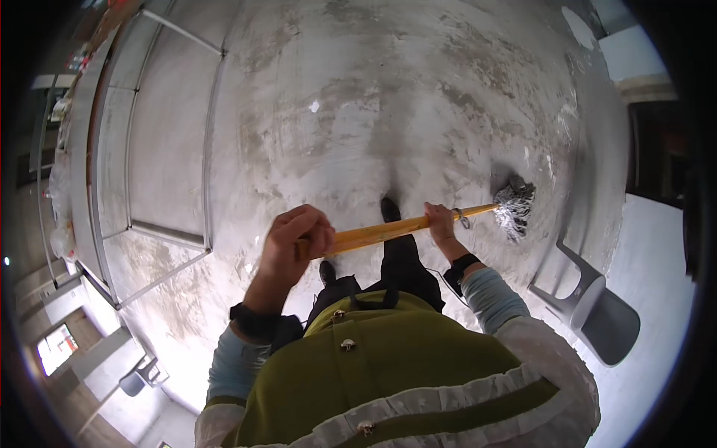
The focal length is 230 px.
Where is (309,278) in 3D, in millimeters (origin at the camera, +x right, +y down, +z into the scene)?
(-245, 307, 1277)

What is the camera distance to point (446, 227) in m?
0.45

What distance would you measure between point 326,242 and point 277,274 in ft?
0.23

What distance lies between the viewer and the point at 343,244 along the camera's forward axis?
315mm

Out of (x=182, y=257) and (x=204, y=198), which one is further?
(x=182, y=257)

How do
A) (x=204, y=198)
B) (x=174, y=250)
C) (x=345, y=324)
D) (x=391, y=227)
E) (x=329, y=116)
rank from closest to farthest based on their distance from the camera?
(x=345, y=324) → (x=391, y=227) → (x=329, y=116) → (x=204, y=198) → (x=174, y=250)

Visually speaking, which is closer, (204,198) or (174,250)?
(204,198)

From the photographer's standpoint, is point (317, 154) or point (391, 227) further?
point (317, 154)

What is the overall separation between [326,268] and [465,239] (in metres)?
0.76

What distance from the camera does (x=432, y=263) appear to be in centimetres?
113.0

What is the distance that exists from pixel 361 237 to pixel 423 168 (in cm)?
87.0

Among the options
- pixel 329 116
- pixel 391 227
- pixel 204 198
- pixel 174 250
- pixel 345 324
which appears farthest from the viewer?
pixel 174 250

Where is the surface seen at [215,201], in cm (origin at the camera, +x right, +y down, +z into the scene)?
(-81.7, -14.0, 119.0)

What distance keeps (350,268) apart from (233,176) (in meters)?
0.84

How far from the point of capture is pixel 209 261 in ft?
4.29

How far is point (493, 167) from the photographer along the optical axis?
104.6 cm

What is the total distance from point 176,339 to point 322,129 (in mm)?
2393

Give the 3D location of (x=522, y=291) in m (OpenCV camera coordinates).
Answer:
(1.099, 0.433, 1.140)

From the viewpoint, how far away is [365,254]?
1.21 meters

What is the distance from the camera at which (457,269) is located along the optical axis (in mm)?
415

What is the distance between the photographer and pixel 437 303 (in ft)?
1.63

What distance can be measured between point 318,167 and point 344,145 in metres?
0.17

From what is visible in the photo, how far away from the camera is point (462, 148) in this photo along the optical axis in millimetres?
1040
